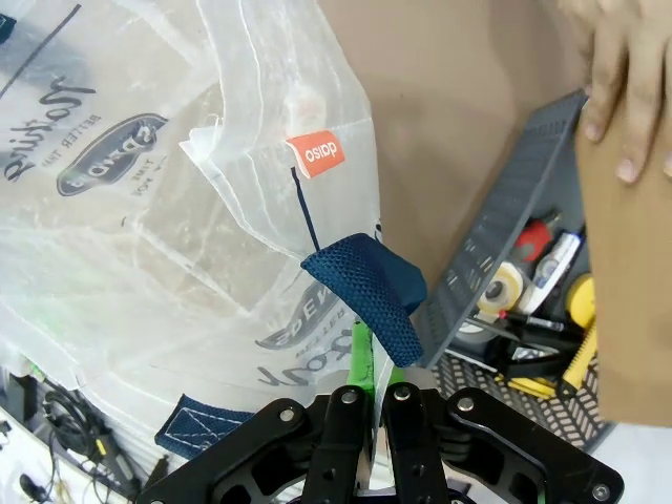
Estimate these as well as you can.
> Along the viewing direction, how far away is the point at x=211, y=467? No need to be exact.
That's 3 inches.
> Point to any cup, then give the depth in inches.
No cup in view, so I can't say.
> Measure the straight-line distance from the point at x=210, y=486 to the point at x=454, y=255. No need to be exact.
Around 14 inches.
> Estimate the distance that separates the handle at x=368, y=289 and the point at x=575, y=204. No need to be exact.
It comes to 14 inches.
